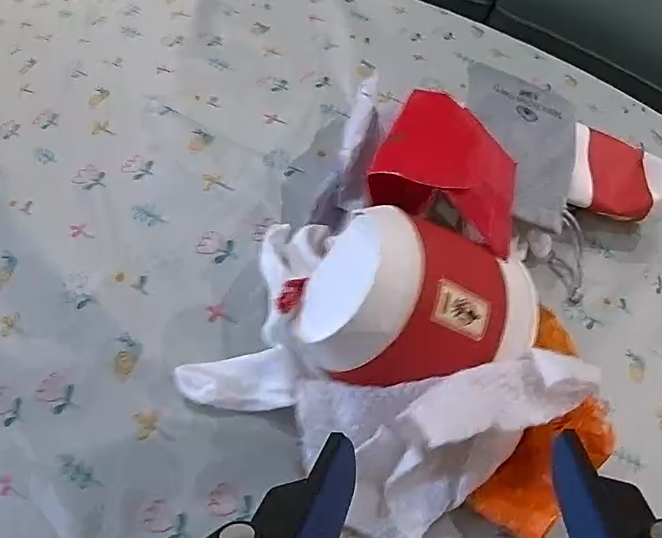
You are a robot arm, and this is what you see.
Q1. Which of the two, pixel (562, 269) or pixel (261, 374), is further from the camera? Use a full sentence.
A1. Out of pixel (562, 269) and pixel (261, 374), the one further from the camera is pixel (562, 269).

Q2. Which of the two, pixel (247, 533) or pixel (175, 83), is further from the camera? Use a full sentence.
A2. Out of pixel (247, 533) and pixel (175, 83), the one further from the camera is pixel (175, 83).

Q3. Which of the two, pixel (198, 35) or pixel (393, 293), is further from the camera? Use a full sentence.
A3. Out of pixel (198, 35) and pixel (393, 293), the one further from the camera is pixel (198, 35).

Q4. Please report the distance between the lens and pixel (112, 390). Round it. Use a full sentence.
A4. The camera depth at pixel (112, 390) is 0.20 m.

